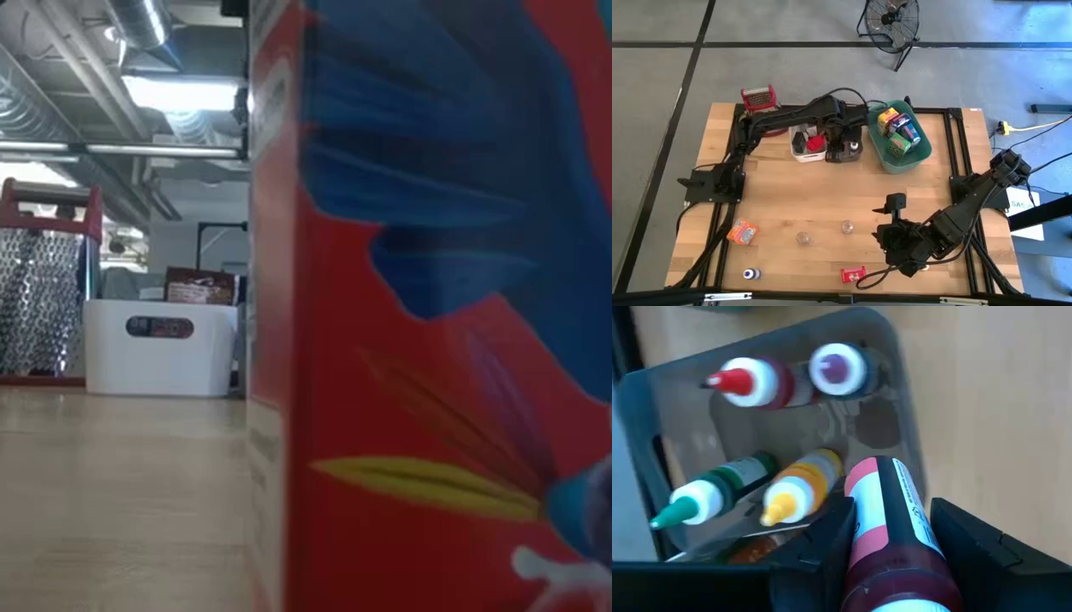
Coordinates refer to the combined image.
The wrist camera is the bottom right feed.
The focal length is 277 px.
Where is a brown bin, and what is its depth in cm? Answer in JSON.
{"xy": [894, 434], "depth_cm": 25.2}
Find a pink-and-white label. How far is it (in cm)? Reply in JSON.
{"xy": [869, 506], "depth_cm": 9.1}
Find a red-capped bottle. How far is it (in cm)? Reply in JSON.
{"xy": [753, 383], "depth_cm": 15.2}
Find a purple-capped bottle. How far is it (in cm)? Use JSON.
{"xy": [836, 370], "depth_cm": 14.5}
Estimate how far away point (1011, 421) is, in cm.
23.8
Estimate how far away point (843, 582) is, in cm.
7.6
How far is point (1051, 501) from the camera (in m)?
0.25
